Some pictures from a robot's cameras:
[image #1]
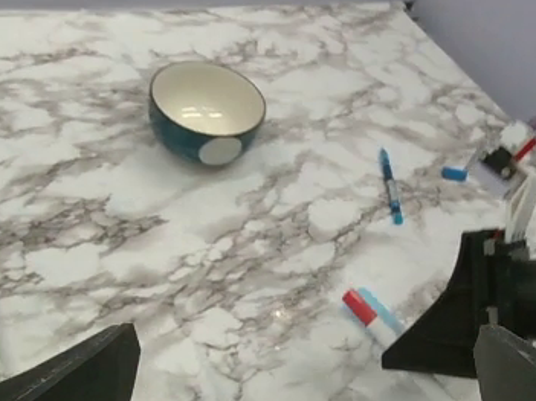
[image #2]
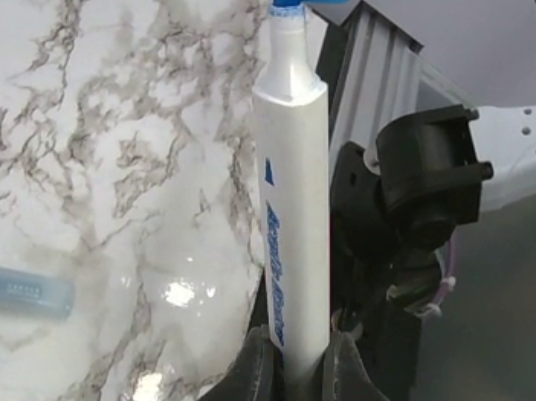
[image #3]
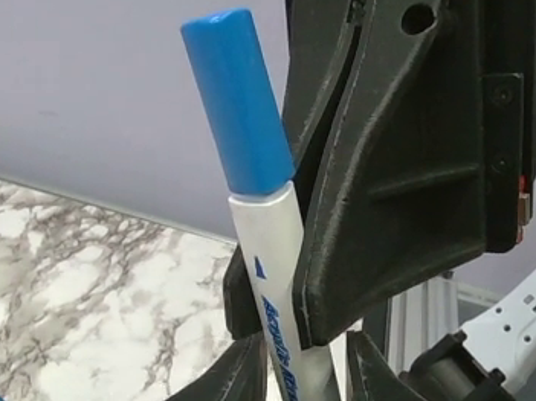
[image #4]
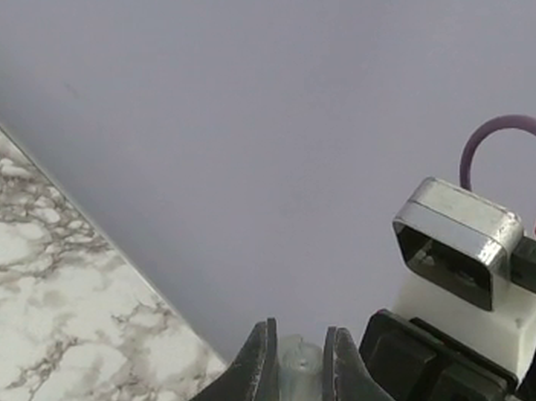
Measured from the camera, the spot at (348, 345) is 125 mm away.
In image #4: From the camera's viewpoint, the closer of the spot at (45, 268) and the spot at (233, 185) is the spot at (45, 268).
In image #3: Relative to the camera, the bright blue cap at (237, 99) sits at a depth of 103 mm.
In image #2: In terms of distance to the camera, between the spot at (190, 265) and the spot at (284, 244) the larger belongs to the spot at (190, 265).
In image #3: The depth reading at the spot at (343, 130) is 133 mm.
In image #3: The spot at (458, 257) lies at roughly 157 mm from the camera.
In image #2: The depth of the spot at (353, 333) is 473 mm.
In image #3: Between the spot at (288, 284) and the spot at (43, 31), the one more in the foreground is the spot at (288, 284).
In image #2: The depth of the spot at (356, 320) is 480 mm.
